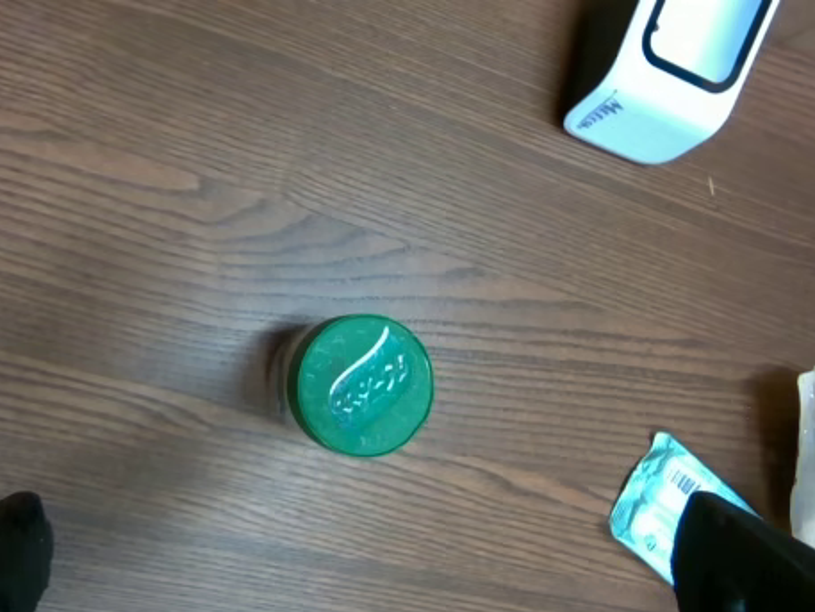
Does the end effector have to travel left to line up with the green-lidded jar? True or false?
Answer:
false
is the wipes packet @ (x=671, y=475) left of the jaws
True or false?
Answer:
false
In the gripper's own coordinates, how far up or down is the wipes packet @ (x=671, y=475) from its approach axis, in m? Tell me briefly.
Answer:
Move 0.20 m down.
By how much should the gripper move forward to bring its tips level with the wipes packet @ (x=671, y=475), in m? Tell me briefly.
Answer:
Around 0.24 m to go.
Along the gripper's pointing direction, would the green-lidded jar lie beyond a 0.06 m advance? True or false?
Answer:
true
